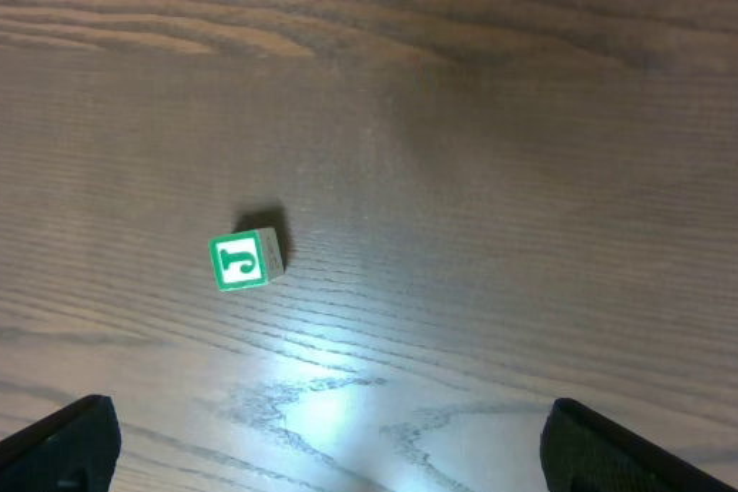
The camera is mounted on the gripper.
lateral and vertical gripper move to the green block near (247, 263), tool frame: left by 4.1 cm / down by 3.9 cm
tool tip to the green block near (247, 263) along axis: 15.0 cm
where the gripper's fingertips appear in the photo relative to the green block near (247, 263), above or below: below
